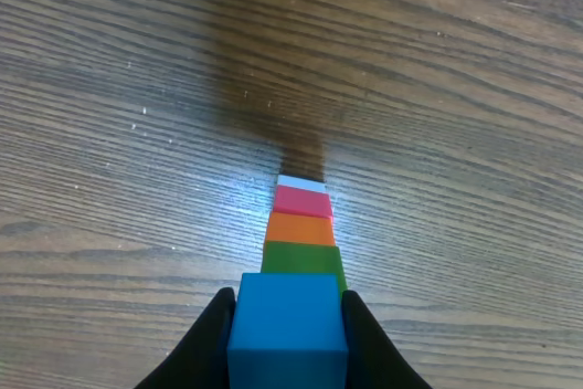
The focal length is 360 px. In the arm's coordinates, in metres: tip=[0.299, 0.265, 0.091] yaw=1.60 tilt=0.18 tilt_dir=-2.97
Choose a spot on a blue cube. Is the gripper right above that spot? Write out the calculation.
Blue cube: at (287, 322)
Spot straight below the gripper: (286, 310)
Gap right in the image ≈ 0.000 m
Gap up in the image ≈ 0.010 m (measured parallel to the ground, though from here the point appears below the landing spot)
Image right, in the arm's axes = (cos(yaw), sin(yaw)) = (cos(1.60), sin(1.60)) = (-0.029, 1.000)
Image up, in the arm's axes = (-sin(yaw), cos(yaw)) = (-1.000, -0.029)
Move = gap right × image right + gap up × image up = 0.000 × (-0.029, 1.000) + 0.010 × (-1.000, -0.029) = (-0.010, 0.000) m
New position = tip + move = (0.299, 0.265) + (-0.010, 0.000) = (0.289, 0.265) m
Length of the move = √((-0.010)² + 0.000²) = 0.010 m
Lined up (within 0.02 m)? 0.010 < 0.02, so yes
